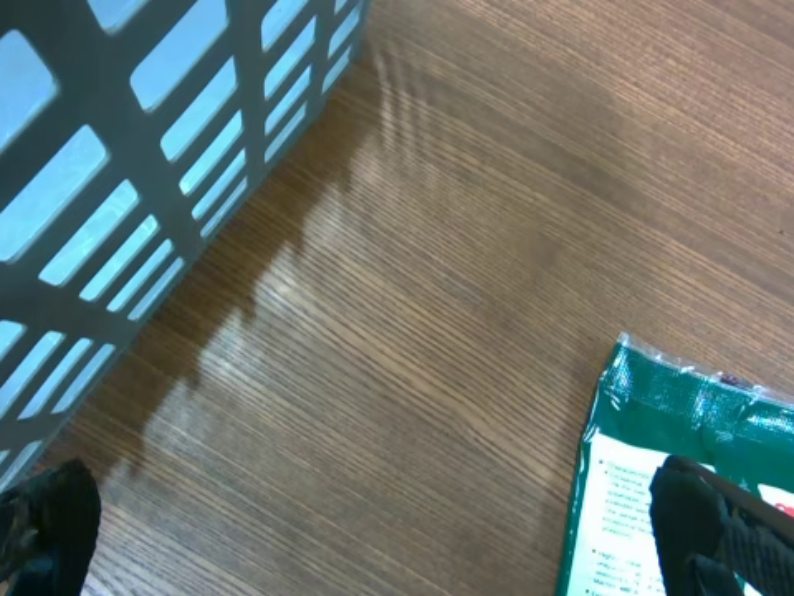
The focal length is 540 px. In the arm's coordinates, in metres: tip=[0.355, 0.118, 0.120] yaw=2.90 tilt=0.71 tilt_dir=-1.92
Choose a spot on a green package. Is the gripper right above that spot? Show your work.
Green package: pixel (791, 447)
Where the gripper would land: (348, 459)
Error right in the picture ≈ 0.199 m
Error up in the picture ≈ 0.005 m
Picture right, in the arm's axes = (cos(yaw), sin(yaw)) = (cos(2.90), sin(2.90)) = (-0.971, 0.239)
Picture up, in the arm's axes = (-sin(yaw), cos(yaw)) = (-0.239, -0.971)
Move = error right × picture right + error up × picture up = 0.199 × (-0.971, 0.239) + 0.005 × (-0.239, -0.971) = (-0.194, 0.043) m
New position = tip + move = (0.355, 0.118) + (-0.194, 0.043) = (0.161, 0.161) m
Length of the move = √((-0.194)² + 0.043²) = 0.199 m
Lined up (within 0.02 m)? 0.199 ≥ 0.02, so no
